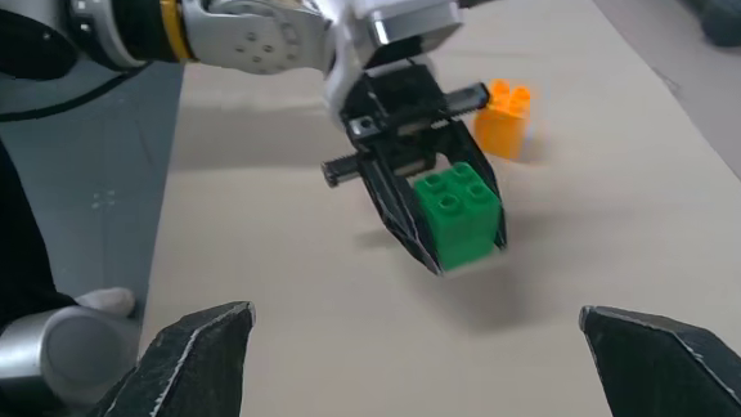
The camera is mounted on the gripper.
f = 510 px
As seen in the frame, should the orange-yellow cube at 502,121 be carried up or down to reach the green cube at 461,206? down
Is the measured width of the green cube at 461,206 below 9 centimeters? yes
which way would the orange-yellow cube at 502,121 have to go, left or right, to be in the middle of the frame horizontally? left
